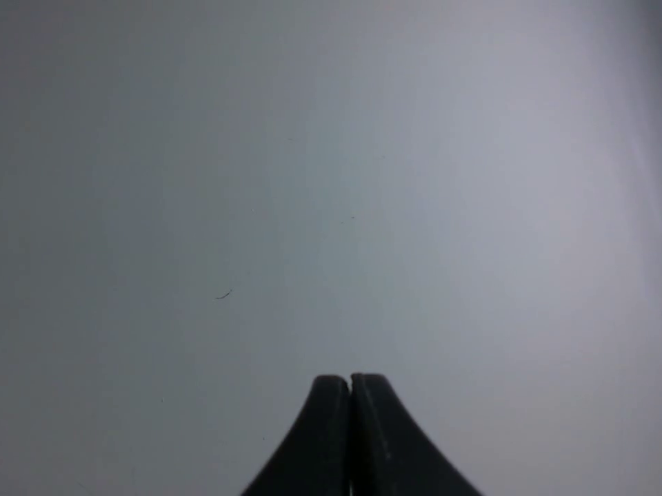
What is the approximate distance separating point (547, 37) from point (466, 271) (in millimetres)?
353

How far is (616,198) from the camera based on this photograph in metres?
0.854

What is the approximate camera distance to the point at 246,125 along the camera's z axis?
35.09 inches

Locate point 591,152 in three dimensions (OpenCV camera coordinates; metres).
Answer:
(0.357, -0.131, 0.865)

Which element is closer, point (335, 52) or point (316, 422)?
point (316, 422)

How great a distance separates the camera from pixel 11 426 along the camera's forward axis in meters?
0.862

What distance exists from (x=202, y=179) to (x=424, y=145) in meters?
0.316

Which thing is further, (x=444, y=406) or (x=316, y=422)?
(x=444, y=406)

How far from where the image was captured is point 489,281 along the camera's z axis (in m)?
0.848

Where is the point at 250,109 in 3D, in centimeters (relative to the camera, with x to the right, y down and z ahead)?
(-11.4, -19.7, 89.4)

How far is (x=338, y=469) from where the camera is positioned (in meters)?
0.083

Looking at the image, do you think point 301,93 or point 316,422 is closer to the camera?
point 316,422

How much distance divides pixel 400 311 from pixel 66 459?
50.1 cm

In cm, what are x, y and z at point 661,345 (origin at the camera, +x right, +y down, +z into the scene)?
(43.5, 12.9, 82.5)

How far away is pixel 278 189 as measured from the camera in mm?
877

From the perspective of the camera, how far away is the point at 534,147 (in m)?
0.868

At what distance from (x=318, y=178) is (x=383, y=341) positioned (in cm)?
24.4

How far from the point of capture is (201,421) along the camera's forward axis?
0.851 meters

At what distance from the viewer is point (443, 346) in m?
0.841

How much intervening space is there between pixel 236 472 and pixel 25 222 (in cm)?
45.9

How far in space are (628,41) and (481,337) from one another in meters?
0.467
